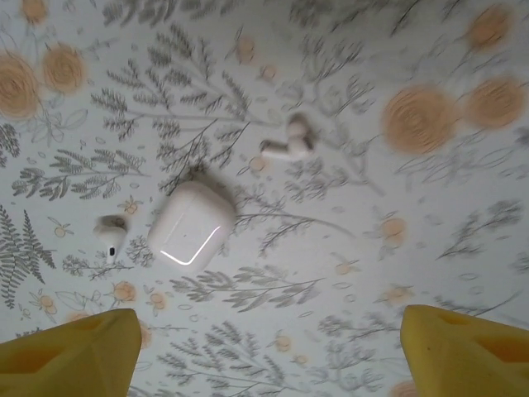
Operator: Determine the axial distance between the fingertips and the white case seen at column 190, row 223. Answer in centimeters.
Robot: 10.8 centimeters.
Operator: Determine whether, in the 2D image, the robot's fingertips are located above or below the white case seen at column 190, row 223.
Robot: Below.
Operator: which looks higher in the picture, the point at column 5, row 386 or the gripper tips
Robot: The gripper tips.
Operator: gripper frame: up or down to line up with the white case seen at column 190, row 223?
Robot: Down.
